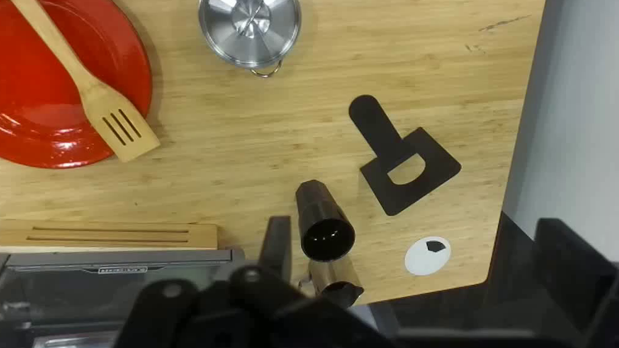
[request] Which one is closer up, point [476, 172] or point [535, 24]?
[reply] point [535, 24]
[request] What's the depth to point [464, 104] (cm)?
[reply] 74.7 cm
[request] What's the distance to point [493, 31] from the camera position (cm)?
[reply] 69.0 cm
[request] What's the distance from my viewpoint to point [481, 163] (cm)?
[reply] 81.5 cm
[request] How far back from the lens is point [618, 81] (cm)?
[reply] 71.5 cm
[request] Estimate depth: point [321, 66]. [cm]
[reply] 67.0 cm
